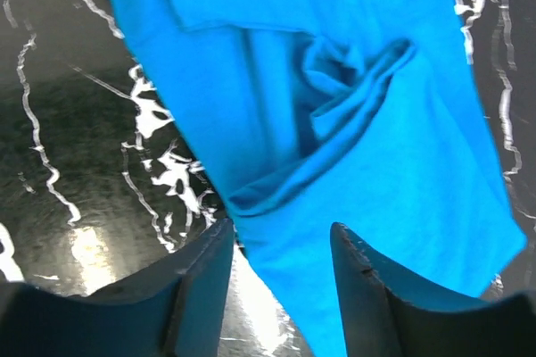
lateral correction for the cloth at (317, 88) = right
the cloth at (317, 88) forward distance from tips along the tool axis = 9.3 centimeters
